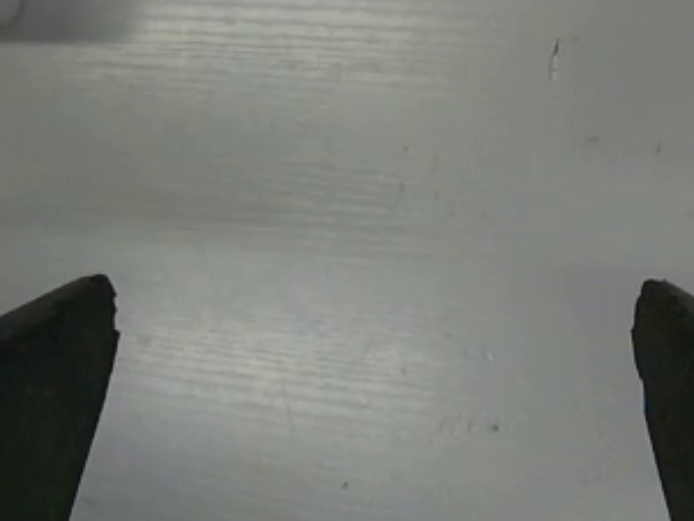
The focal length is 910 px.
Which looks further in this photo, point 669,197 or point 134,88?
point 134,88

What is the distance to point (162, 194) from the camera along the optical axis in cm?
33.1

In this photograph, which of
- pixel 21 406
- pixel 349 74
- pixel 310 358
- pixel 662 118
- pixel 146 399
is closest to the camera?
pixel 21 406

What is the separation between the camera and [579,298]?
286 millimetres

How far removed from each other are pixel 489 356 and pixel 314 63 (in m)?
0.11

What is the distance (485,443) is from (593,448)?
3.5 cm

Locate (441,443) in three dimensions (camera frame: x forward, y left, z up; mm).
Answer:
(310, -32, -61)

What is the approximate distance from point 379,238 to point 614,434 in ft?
0.32

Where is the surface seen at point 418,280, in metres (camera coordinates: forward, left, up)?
(0.304, -0.024, -0.006)

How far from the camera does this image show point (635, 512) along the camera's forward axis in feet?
0.95

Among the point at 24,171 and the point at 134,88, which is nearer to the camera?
the point at 134,88

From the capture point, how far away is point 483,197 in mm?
292

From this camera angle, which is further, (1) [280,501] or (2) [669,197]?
(1) [280,501]

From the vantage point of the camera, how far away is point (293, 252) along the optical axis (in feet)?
1.04

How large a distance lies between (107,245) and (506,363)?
152mm

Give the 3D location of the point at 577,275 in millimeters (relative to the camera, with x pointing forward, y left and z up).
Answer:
(286, -73, -5)

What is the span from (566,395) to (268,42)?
0.505 feet

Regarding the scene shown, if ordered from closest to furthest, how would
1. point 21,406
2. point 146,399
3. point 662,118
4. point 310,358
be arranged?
point 21,406 → point 662,118 → point 310,358 → point 146,399

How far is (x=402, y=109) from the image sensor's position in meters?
0.30

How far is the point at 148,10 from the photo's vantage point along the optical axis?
32.1cm

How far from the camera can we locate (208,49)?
31.6 centimetres

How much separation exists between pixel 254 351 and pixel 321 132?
82mm

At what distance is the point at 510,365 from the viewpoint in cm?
29.7
